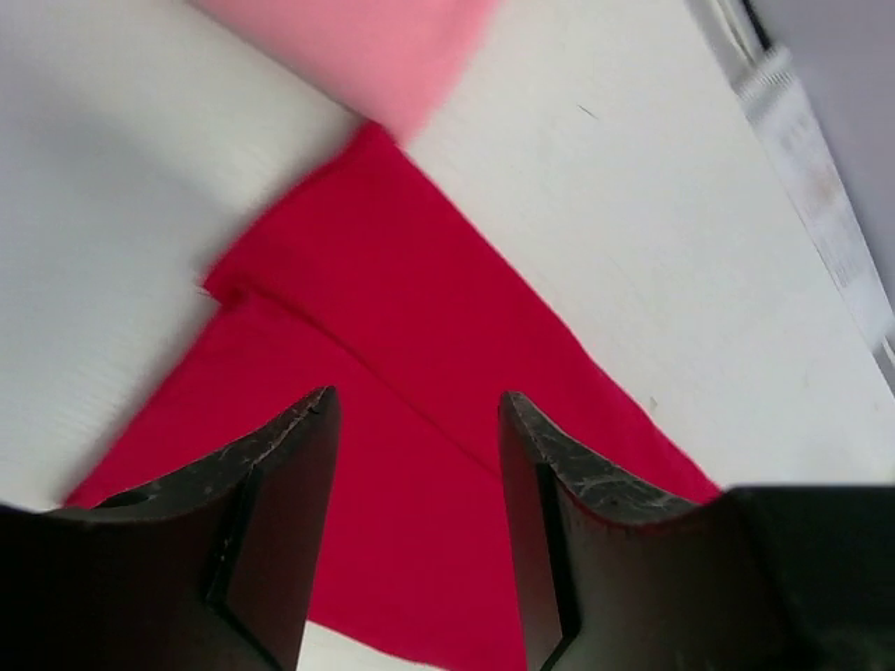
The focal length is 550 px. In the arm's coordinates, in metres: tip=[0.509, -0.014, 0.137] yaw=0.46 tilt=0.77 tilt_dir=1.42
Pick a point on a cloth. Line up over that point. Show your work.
Cloth: pixel (361, 287)
Where the gripper would land: (305, 317)
Gap right in the picture ≈ 0.027 m
Gap up in the picture ≈ 0.011 m
Picture right, in the arm's axes = (cos(yaw), sin(yaw)) = (cos(0.46), sin(0.46)) = (0.896, 0.444)
Picture up, in the arm's axes = (-sin(yaw), cos(yaw)) = (-0.444, 0.896)
Move = gap right × picture right + gap up × picture up = 0.027 × (0.896, 0.444) + 0.011 × (-0.444, 0.896) = (0.019, 0.022) m
New position = tip + move = (0.509, -0.014) + (0.019, 0.022) = (0.528, 0.008) m
Length of the move = √(0.019² + 0.022²) = 0.029 m
Already lined up (within 0.02 m)? 0.029 ≥ 0.02, so no
